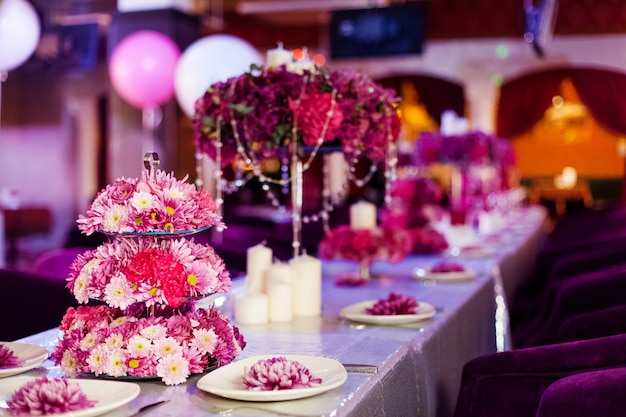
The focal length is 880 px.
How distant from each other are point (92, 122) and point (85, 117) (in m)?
0.15

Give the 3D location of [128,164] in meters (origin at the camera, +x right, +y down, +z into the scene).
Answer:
(-1.96, -0.47, 9.42)

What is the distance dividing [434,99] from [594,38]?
2.32 metres

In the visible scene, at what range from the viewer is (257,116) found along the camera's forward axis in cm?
287

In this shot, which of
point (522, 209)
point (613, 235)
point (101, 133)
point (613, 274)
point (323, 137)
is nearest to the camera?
point (323, 137)

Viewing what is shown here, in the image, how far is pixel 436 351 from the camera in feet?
8.50

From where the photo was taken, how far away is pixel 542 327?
153 inches

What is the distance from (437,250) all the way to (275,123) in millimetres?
2397

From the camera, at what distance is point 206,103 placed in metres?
3.00

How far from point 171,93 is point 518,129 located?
7.02 meters

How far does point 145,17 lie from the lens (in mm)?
8305

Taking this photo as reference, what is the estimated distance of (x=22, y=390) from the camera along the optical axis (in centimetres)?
151

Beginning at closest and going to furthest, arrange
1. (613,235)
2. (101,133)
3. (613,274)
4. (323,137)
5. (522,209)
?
1. (323,137)
2. (613,274)
3. (613,235)
4. (522,209)
5. (101,133)

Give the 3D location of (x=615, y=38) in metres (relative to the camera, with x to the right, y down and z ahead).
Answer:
(4.03, -2.26, 11.79)

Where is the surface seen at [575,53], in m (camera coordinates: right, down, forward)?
(3.55, -2.10, 11.97)

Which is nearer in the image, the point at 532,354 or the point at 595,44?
the point at 532,354

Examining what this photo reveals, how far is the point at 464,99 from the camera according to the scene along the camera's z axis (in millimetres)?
12609

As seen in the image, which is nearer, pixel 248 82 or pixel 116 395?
pixel 116 395

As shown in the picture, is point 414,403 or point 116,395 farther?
point 414,403

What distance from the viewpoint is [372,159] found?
3168 mm

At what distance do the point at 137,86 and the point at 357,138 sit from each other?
156 inches

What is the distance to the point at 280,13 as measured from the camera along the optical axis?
41.7 ft

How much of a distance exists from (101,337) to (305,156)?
1.49 meters
